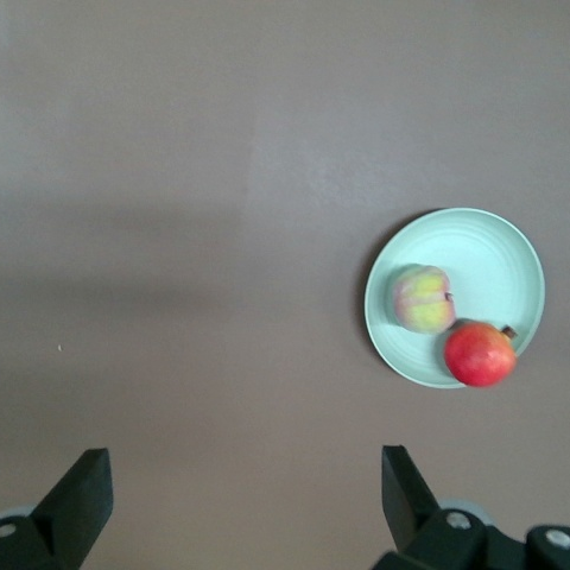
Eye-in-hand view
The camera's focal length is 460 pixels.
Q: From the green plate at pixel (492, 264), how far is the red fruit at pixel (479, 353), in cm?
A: About 12.0 centimetres.
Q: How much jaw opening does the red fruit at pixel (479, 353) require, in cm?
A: About 7.8 centimetres.
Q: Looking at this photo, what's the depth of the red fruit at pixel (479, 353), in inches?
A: About 21.0 inches.
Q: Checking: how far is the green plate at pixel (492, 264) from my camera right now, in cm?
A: About 57.6 centimetres.
